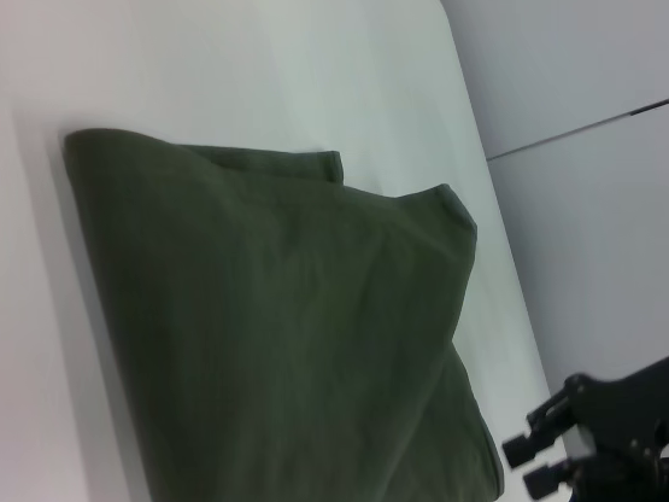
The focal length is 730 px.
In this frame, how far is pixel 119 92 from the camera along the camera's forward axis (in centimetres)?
33.1

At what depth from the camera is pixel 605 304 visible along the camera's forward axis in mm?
843

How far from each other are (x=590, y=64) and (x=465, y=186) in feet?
0.678

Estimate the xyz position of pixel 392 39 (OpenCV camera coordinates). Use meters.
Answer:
(0.053, -0.196, 0.679)

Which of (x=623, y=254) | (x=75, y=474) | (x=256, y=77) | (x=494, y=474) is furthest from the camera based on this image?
(x=623, y=254)

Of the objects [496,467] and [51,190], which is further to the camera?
[496,467]

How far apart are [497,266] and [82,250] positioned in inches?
22.72

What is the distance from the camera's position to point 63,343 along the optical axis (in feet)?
0.882

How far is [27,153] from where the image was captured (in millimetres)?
277

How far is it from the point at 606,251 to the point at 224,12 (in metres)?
0.568

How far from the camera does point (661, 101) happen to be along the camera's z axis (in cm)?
78.9

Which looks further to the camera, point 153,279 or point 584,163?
point 584,163

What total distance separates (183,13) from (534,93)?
556mm

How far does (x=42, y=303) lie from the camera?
0.265 m

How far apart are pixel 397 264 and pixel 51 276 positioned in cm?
27.3

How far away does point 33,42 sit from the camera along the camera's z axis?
0.294m

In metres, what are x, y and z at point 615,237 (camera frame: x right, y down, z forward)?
(0.315, -0.016, 0.828)

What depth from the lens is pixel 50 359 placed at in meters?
0.262

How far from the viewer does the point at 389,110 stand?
0.627 metres

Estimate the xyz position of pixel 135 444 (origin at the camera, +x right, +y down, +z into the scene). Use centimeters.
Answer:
(-7.7, 7.5, 28.6)

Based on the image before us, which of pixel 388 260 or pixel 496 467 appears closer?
pixel 388 260

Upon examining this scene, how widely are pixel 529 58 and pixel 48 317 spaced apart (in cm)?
71.0

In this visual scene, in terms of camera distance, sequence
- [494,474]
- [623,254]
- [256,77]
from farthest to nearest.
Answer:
[623,254]
[494,474]
[256,77]
